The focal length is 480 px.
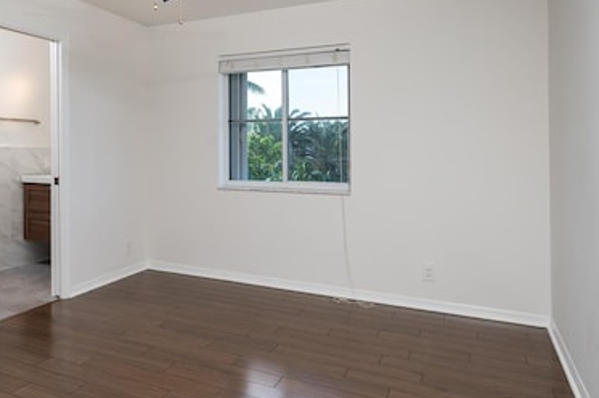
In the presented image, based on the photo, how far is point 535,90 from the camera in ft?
12.2

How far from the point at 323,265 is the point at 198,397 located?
2.07 metres

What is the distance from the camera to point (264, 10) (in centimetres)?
435

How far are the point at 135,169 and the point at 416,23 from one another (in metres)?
2.91

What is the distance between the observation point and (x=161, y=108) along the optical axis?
4828 millimetres

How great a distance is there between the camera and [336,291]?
169 inches

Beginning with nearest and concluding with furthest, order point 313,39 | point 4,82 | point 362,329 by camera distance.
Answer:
point 362,329 → point 313,39 → point 4,82

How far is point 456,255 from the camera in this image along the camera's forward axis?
156 inches

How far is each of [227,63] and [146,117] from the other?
3.42ft

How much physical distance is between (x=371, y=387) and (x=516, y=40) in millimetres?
2668

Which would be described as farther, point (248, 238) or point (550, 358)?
point (248, 238)

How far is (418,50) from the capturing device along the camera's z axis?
13.0 ft

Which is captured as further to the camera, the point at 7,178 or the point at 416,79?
the point at 7,178

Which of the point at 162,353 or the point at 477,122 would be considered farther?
the point at 477,122

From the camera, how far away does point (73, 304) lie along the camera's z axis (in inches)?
147

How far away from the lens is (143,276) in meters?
4.65

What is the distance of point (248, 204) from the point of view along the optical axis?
458 cm

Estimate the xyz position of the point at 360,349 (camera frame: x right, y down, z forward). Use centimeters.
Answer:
(36, 95, 320)

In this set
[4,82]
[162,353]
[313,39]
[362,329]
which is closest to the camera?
[162,353]

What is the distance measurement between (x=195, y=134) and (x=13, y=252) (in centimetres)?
244

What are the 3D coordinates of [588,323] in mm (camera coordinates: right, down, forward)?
(1354, 590, 2575)

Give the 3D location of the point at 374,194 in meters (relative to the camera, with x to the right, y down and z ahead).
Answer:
(0.60, -0.04, 4.16)

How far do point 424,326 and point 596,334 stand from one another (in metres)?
1.36
